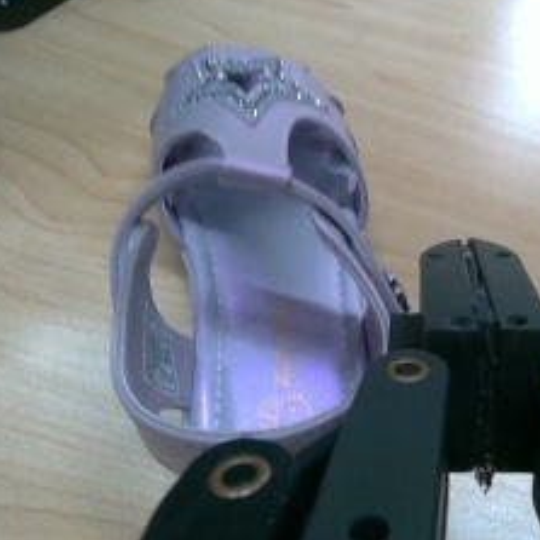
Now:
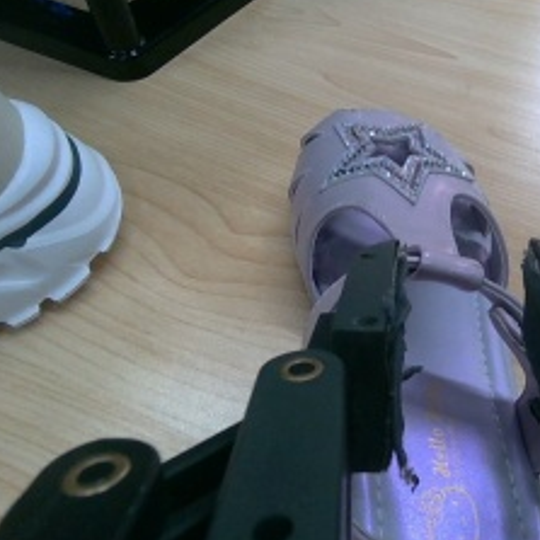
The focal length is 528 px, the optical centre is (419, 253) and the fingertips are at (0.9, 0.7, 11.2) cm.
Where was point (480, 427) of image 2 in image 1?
[327, 342]
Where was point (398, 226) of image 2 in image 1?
[232, 145]
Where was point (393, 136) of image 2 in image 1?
[249, 68]
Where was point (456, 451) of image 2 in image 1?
[298, 364]
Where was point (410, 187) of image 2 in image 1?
[252, 112]
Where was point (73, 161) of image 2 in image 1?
out of view
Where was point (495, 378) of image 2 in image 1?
[346, 298]
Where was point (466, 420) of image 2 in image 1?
[313, 335]
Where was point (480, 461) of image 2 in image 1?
[323, 372]
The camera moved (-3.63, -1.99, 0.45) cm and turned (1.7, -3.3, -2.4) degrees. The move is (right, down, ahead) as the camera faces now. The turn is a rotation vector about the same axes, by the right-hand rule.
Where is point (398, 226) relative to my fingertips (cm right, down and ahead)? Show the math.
In image 1: (232, 145)
Lens distortion: small
Without the rotation = (232, 145) rotated by (-1.7, 3.3, 2.4) degrees = (271, 156)
Disparity in x = 271 − 398 = -127 px
Pixels from centre = 271 − 419 = -148 px
Depth = (focal length × move right − pixels from centre × move ahead) / disparity = (528 × (-3.63) − (-148) × 0.45) / (-127) = (-1916.64 − (-66.6)) / (-127) = -1850.04 / (-127) = 14.6 cm
Right of the camera = (x − centre x) × depth / focal length = (398 − 419) × 14.6 / 528 = -0.6 cm
Down from the camera = (y − centre y) × depth / focal length = (226 − 253) × 14.6 / 528 = -0.7 cm
Offset = (right, down, depth) − fingertips = (-0.6, -0.7, 14.6) − (0.9, 0.7, 11.2) = (-1.5, -1.4, 3.4) cm
If I closed now, would that point be between the fingertips? no
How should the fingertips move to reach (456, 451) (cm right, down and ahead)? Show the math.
In image 1: (298, 364)
Lens distortion: small
Without the rotation = (298, 364) rotated by (-1.7, 3.3, 2.4) degrees = (324, 375)
Disparity in x = 324 − 456 = -132 px
Pixels from centre = 324 − 419 = -95 px
Depth = (focal length × move right − pixels from centre × move ahead) / disparity = (528 × (-3.63) − (-95) × 0.45) / (-132) = (-1916.64 − (-42.75)) / (-132) = -1873.89 / (-132) = 14.2 cm
Right of the camera = (x − centre x) × depth / focal length = (456 − 419) × 14.2 / 528 = 1.0 cm
Down from the camera = (y − centre y) × depth / focal length = (451 − 253) × 14.2 / 528 = 5.3 cm
Offset = (right, down, depth) − fingertips = (1.0, 5.3, 14.2) − (0.9, 0.7, 11.2) = (0.1, 4.6, 3.0) cm
If I closed now, would that point be between the fingertips? no
